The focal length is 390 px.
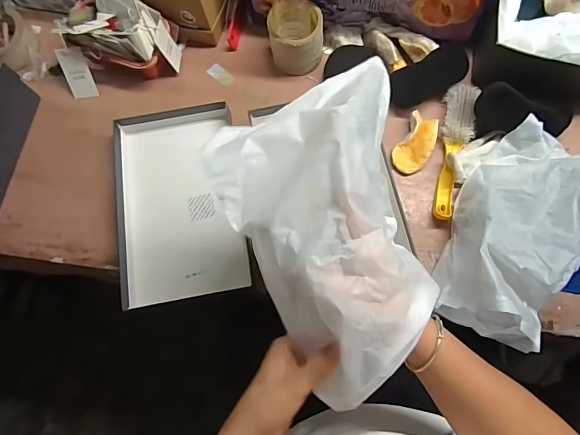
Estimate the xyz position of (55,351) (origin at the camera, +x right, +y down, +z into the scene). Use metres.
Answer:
(-0.666, 0.385, 1.174)

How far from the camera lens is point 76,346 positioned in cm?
116.5

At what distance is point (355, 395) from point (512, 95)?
48.7 centimetres

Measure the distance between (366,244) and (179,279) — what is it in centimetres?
35.3

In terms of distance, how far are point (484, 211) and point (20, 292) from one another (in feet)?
3.675

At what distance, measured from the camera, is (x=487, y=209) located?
49.5cm

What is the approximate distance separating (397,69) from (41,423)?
1347 mm

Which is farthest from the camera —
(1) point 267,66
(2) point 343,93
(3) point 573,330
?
(1) point 267,66

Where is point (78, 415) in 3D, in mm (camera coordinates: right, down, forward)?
(-602, 569, 1172)

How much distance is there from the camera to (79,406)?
1.171m

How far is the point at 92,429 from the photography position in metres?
1.162

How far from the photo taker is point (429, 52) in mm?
639

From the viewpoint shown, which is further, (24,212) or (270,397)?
(24,212)

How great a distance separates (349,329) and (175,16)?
59.9 cm

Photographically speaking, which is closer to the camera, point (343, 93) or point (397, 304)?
point (397, 304)

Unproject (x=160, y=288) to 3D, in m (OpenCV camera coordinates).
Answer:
(-0.190, 0.106, 0.596)

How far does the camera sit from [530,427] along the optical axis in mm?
323

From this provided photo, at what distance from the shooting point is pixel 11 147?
0.662m

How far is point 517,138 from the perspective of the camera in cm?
57.7

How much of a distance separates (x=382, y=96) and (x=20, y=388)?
132.6 cm

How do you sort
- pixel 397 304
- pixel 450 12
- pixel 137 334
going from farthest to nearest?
pixel 137 334 > pixel 450 12 > pixel 397 304

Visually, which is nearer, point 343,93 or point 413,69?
point 343,93

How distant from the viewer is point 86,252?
621 mm
